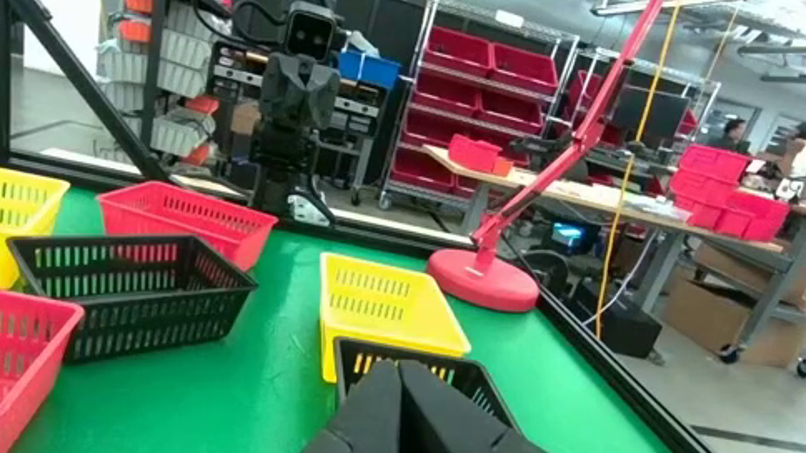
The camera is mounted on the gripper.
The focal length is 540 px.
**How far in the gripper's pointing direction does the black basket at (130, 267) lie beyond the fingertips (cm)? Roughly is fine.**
approx. 32 centimetres

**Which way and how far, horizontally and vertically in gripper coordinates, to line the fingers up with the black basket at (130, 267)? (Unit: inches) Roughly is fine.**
7 inches to the left / 3 inches down

